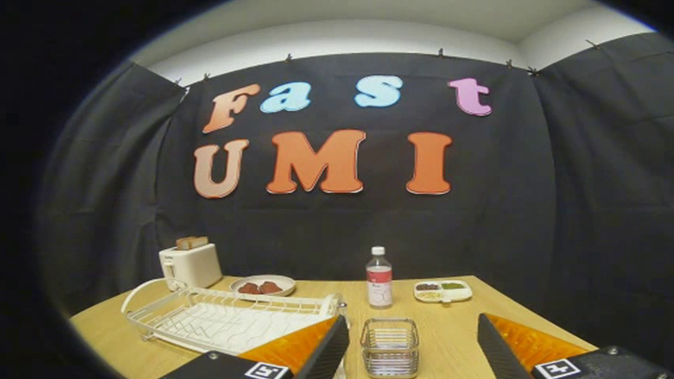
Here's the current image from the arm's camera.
**hey which is further back, the spot at (619, 179) or the spot at (518, 274)**
The spot at (518, 274)

**camera to the spot at (582, 81) longer than camera to the spot at (212, 92)?**
No

**For the spot at (236, 64) and the spot at (510, 126), which is farther from the camera?**
The spot at (236, 64)

**What distance separates the spot at (230, 131) from the camera?**
Approximately 39.5 in

**So how far is the spot at (236, 64) from the spot at (518, 274)?**
Approximately 66.5 in

